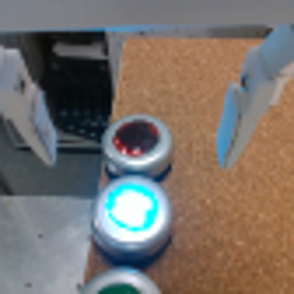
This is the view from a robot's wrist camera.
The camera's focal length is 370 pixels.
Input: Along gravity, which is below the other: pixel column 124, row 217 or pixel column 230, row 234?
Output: pixel column 230, row 234
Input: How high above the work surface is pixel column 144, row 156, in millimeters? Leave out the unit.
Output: 39
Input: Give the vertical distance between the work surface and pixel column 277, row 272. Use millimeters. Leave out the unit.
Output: 0
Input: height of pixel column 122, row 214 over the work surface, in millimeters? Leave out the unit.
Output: 42
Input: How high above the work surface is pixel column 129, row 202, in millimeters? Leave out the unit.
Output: 43
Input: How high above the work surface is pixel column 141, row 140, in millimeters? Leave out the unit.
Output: 42
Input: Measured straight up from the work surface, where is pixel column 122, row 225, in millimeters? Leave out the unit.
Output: 41
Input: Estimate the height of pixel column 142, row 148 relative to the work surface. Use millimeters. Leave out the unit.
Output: 41
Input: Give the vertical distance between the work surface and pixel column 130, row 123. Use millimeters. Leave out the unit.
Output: 43
